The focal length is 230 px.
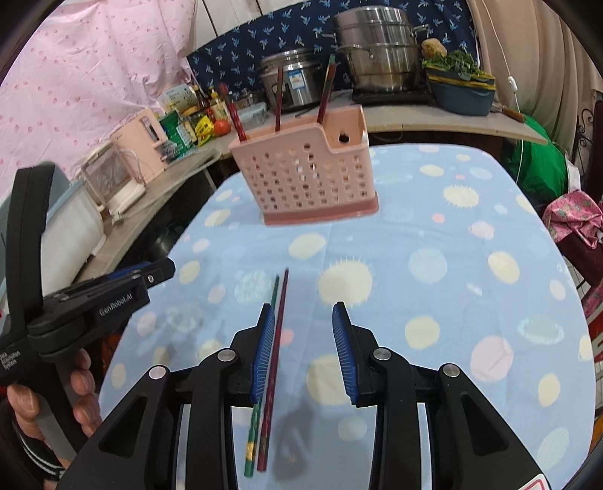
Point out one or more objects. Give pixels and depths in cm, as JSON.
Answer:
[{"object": "pink perforated holder", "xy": [309, 181], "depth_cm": 30.4}]

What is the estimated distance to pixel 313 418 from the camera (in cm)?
16.9

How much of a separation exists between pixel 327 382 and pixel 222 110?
3.758 ft

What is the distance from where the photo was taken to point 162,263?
0.175 m

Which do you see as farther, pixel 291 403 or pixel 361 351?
pixel 291 403

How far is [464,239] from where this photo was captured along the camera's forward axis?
9.58 inches

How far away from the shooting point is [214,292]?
0.311 metres

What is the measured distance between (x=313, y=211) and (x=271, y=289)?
0.131m

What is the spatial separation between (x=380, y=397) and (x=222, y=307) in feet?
0.862

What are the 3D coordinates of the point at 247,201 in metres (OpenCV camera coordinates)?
(-0.115, -0.108, 0.466)

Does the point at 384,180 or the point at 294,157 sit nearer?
the point at 294,157

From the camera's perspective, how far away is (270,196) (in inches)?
13.35

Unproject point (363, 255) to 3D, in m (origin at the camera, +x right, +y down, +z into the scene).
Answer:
(0.074, 0.003, 0.277)

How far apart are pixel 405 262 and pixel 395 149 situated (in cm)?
32.9

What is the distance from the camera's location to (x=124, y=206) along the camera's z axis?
1.716 ft

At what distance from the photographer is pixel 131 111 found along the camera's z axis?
25.27 inches

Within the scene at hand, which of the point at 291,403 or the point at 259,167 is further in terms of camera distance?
the point at 259,167

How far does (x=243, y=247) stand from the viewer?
359mm
